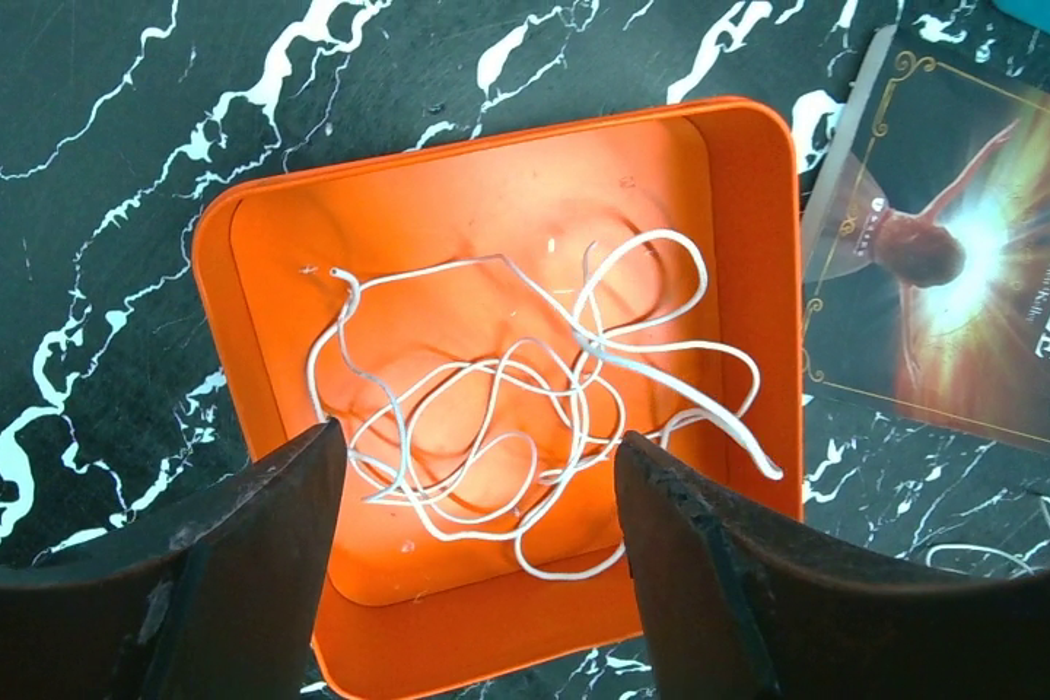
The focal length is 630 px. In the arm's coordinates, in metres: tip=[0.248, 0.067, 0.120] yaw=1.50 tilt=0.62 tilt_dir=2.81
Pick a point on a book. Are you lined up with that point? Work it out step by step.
Book: at (957, 222)
Going straight down, the gripper lands at: (430, 330)
Error right in the picture ≈ 0.223 m
Error up in the picture ≈ 0.040 m
Picture right, in the arm's axes = (cos(yaw), sin(yaw)) = (cos(1.50), sin(1.50)) = (0.071, 0.997)
Picture up, in the arm's axes = (-sin(yaw), cos(yaw)) = (-0.997, 0.071)
Move = error right * picture right + error up * picture up = 0.223 * (0.071, 0.997) + 0.040 * (-0.997, 0.071) = (-0.024, 0.225) m
New position = tip + move = (0.248, 0.067) + (-0.024, 0.225) = (0.224, 0.292) m
Distance to move = sqrt((-0.024)^2 + 0.225^2) = 0.226 m
Lined up (within 0.02 m)? 0.226 >= 0.02, so no
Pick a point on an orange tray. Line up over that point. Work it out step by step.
Orange tray: at (438, 619)
Going straight down, the gripper lands at: (430, 330)
Error right in the picture ≈ -0.001 m
Error up in the picture ≈ -0.120 m
Picture right, in the arm's axes = (cos(yaw), sin(yaw)) = (cos(1.50), sin(1.50)) = (0.071, 0.997)
Picture up, in the arm's axes = (-sin(yaw), cos(yaw)) = (-0.997, 0.071)
Move = error right * picture right + error up * picture up = -0.001 * (0.071, 0.997) + (-0.120) * (-0.997, 0.071) = (0.120, -0.010) m
New position = tip + move = (0.248, 0.067) + (0.120, -0.010) = (0.368, 0.057) m
Distance to move = sqrt(0.120^2 + (-0.010)^2) = 0.120 m
Lined up before moving (within 0.02 m)? 0.120 >= 0.02, so no
